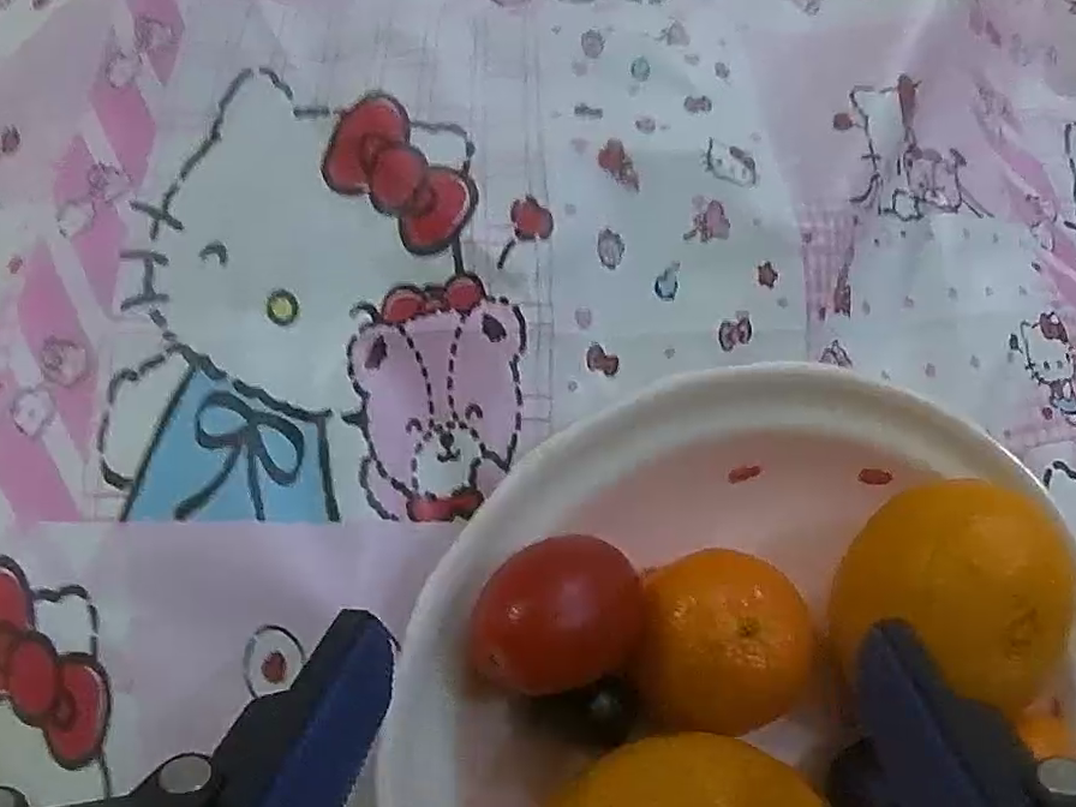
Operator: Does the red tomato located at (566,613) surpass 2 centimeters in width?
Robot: yes
